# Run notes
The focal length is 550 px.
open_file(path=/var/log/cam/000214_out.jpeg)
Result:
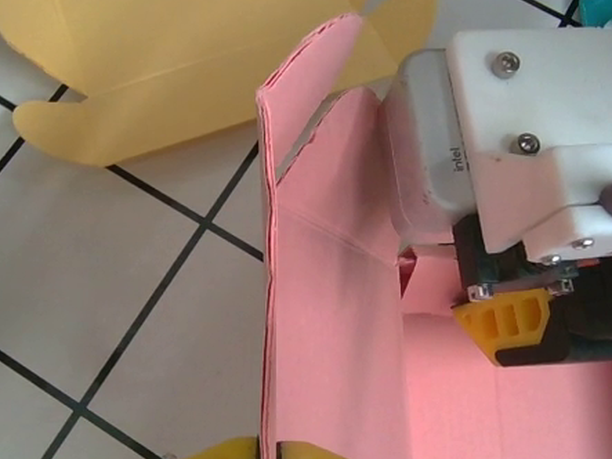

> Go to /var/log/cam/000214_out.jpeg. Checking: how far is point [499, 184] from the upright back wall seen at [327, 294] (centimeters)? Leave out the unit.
5.3
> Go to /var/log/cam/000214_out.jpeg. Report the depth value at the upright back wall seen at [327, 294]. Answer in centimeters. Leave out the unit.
14.3
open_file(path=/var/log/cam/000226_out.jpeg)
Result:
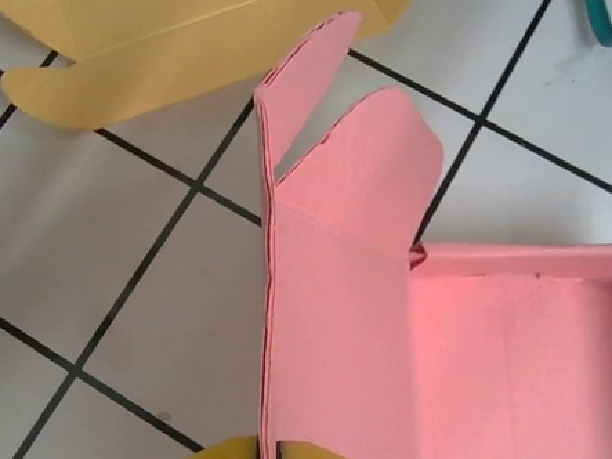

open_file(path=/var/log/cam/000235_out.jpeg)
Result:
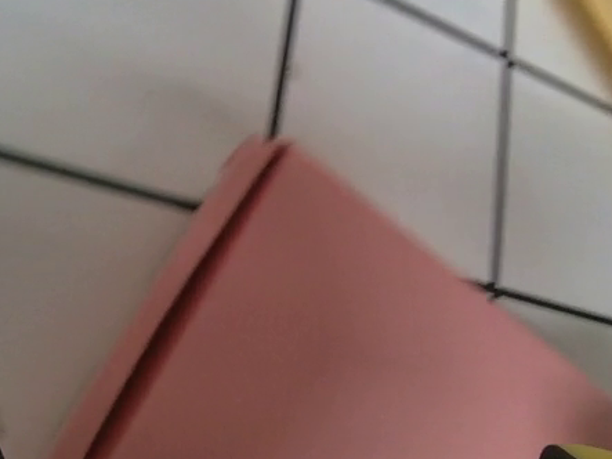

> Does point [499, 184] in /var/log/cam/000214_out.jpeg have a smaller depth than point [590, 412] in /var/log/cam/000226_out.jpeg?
Yep.
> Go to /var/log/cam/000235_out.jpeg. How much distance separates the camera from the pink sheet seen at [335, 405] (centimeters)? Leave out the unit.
16.2
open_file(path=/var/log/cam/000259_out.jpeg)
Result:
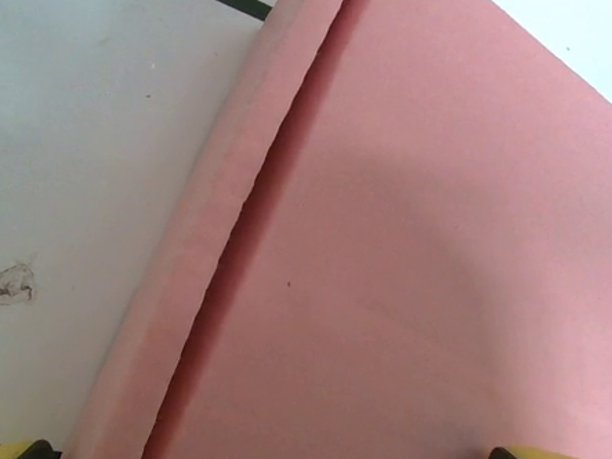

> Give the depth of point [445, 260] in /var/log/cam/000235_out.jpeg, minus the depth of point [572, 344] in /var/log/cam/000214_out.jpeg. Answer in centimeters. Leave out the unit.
4.6
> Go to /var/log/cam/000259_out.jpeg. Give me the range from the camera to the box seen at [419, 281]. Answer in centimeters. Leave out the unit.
8.6
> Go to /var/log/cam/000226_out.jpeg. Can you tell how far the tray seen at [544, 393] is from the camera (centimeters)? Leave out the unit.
22.7
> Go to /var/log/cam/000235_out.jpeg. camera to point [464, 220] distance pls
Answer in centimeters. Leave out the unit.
21.3
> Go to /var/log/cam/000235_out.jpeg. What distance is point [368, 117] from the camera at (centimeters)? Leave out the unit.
20.1
